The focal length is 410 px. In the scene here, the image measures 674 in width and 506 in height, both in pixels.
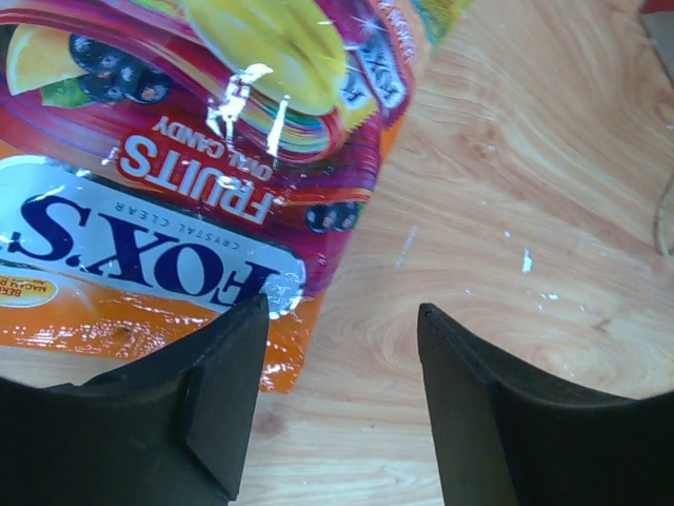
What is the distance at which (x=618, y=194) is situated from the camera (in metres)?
0.28

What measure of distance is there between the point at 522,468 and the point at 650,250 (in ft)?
1.10

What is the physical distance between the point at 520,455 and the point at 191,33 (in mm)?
121

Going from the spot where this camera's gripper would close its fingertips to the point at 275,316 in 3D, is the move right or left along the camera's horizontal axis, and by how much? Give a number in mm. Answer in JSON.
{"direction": "left", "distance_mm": 24}

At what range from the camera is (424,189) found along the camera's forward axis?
0.20 m

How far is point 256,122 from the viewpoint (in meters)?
0.12

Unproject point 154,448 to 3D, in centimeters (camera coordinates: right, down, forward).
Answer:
(-2.9, 2.9, 6.2)

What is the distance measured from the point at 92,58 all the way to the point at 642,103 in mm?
310

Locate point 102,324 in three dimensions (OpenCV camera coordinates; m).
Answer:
(-0.077, 0.022, 0.131)

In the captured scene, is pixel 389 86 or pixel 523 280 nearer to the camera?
pixel 389 86

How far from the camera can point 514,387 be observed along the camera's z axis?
0.239 feet

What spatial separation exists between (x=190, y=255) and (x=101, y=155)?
3.7 cm

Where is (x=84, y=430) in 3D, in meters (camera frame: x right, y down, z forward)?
(-0.032, 0.021, 0.050)

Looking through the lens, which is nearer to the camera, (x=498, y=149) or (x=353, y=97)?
(x=353, y=97)

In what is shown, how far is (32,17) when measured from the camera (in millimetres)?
96

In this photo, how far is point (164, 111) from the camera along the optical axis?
4.43 inches

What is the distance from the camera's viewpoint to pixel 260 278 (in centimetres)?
14.3

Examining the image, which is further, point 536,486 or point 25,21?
point 25,21

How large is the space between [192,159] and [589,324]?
0.980ft

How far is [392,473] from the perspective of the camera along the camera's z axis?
0.24 m

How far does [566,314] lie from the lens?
0.28m

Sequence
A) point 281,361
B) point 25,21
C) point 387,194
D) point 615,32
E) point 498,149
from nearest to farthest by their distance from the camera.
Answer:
point 25,21 → point 281,361 → point 387,194 → point 498,149 → point 615,32

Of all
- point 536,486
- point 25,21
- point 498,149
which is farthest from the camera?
point 498,149

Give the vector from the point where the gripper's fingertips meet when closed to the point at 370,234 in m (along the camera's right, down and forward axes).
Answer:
(0.013, -0.029, 0.039)

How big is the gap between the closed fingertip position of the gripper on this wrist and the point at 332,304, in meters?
0.04

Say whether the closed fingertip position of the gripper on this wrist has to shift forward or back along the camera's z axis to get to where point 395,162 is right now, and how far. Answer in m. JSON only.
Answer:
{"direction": "forward", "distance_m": 0.036}

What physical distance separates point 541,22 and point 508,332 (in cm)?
17.3
